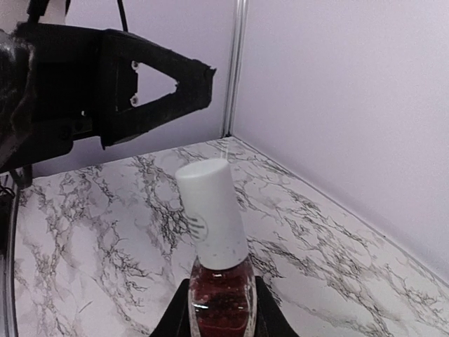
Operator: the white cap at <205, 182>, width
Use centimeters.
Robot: 1.4
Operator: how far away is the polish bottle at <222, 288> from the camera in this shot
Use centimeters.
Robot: 6.6
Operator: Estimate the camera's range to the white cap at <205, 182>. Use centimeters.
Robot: 6.1
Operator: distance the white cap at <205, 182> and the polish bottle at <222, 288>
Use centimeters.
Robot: 3.3
